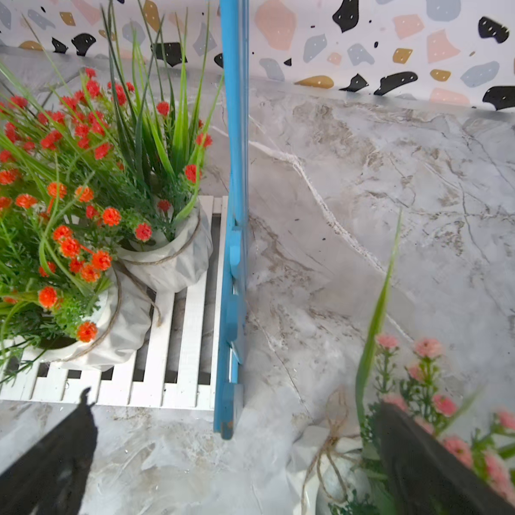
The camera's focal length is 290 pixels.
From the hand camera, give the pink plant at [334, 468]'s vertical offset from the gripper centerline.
Estimate: 11.4 cm down.
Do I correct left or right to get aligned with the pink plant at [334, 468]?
I'm going with right.
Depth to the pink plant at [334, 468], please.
Roughly 19.0 cm.
